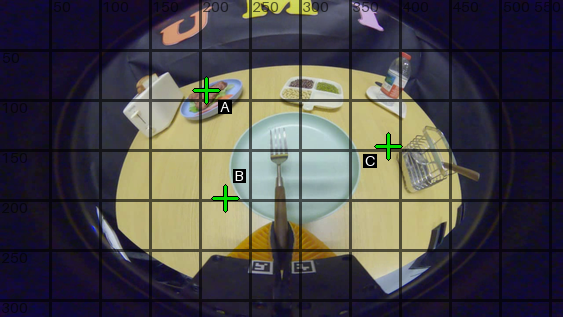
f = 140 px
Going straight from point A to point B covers 37.2 cm.
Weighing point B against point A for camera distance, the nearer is point B.
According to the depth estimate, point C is 24.4 cm from the camera.
